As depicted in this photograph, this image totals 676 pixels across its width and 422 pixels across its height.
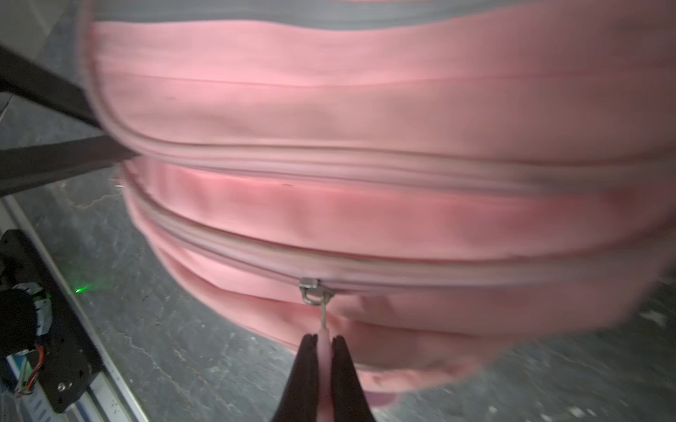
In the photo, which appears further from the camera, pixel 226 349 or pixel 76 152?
pixel 226 349

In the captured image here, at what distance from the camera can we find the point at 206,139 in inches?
3.54

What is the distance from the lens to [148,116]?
9.4 centimetres

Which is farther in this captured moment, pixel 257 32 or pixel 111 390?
pixel 111 390

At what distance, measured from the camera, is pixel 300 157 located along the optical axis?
8.0cm

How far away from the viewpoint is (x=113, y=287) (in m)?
0.250

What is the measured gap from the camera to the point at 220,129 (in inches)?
3.51

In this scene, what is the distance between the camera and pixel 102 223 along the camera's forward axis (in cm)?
25.8

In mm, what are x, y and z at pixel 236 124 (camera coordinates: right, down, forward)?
(-33, -30, 88)

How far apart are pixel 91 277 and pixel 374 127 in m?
0.339

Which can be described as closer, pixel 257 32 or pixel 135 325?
pixel 257 32

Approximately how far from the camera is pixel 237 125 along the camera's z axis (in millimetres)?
87

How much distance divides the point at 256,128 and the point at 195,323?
0.694 ft

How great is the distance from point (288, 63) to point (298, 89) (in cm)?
1.1

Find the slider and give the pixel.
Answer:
(311, 288)

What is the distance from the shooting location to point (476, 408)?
166mm

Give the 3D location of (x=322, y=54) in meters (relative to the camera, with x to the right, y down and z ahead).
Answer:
(-0.001, -0.054, 0.087)

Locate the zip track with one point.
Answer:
[438,270]
